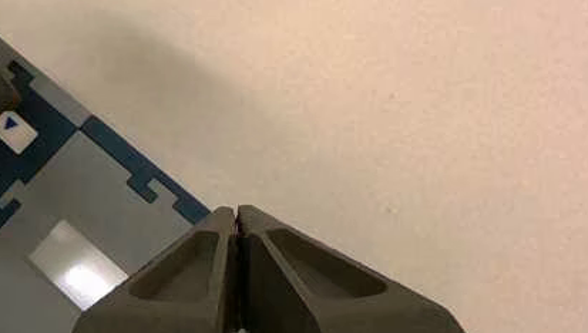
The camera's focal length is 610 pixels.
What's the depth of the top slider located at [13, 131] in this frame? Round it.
~11 inches
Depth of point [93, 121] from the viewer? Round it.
~11 inches
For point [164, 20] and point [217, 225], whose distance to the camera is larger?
point [164, 20]
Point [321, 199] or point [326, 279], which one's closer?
point [326, 279]
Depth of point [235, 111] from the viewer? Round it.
~15 inches
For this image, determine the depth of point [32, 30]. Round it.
~15 inches
